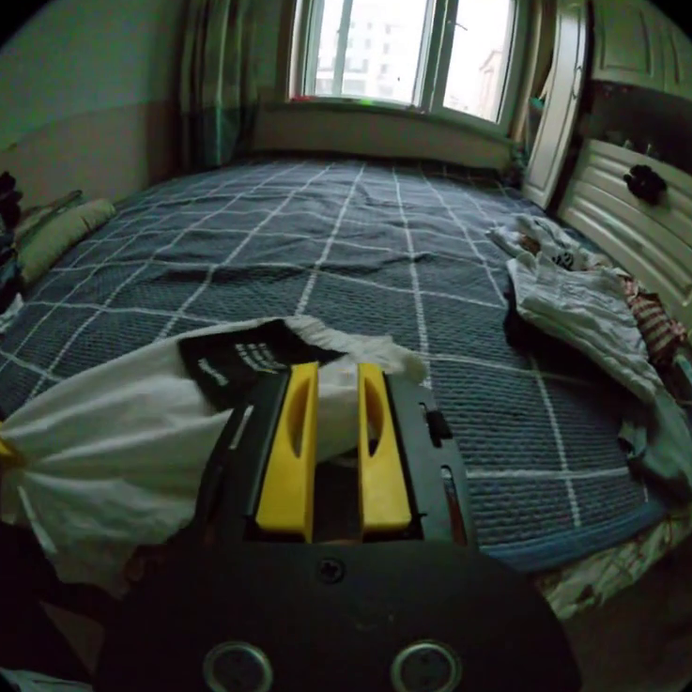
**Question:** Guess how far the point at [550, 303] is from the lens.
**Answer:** Somewhere near 42.2 centimeters.

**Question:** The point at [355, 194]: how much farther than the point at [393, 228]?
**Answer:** The point at [355, 194] is 26.7 centimeters farther back.

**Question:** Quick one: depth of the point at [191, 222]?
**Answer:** It's roughly 76.9 centimeters from the lens.

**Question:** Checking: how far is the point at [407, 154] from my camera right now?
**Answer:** Close to 187.6 centimeters.

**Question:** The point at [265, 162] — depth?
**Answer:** Roughly 169.7 centimeters from the viewpoint.

